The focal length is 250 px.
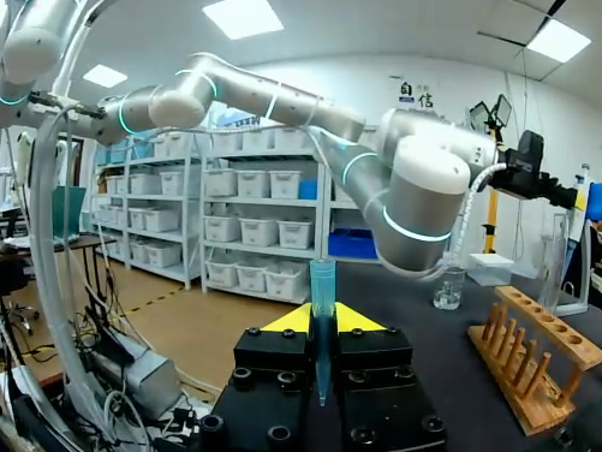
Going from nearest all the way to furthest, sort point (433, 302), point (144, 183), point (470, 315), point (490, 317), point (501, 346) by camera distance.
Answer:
point (501, 346)
point (490, 317)
point (470, 315)
point (433, 302)
point (144, 183)

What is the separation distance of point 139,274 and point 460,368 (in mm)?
3273

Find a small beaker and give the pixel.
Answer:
(451, 289)

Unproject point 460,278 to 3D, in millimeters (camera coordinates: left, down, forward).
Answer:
(-307, 106, 415)

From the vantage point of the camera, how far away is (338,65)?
7.743ft

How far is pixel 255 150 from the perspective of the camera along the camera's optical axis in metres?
2.140

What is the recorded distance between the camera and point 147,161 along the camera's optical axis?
98.47 inches

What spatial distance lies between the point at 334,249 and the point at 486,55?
102.63 inches

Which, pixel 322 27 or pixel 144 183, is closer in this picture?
pixel 322 27

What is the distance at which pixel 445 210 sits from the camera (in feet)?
0.874

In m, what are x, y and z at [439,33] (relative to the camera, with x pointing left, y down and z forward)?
(-1.266, -1.827, 1.609)

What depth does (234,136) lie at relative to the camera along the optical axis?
7.288ft

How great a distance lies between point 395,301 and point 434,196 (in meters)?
0.314

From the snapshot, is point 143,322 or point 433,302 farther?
point 143,322

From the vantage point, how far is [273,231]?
2247 mm

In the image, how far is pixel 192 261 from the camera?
258.2cm

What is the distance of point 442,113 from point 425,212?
249.6 centimetres

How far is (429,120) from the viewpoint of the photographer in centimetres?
32.3
